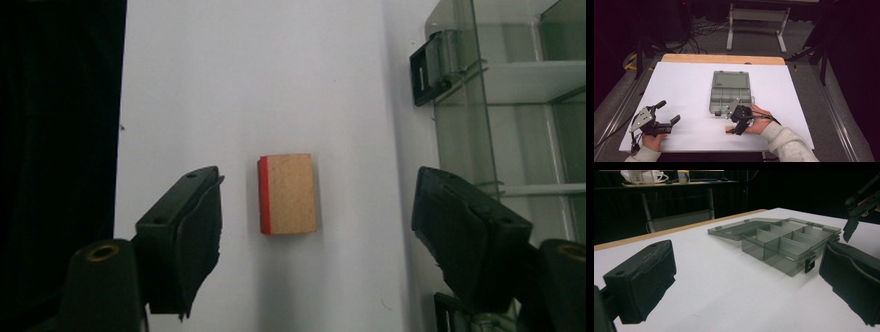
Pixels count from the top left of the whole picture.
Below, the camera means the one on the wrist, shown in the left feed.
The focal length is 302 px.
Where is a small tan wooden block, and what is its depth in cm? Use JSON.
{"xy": [289, 192], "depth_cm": 13.5}
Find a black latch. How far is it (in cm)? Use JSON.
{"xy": [433, 65], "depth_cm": 13.6}
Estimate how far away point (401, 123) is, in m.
0.157
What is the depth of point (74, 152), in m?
0.209
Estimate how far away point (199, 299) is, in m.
0.139
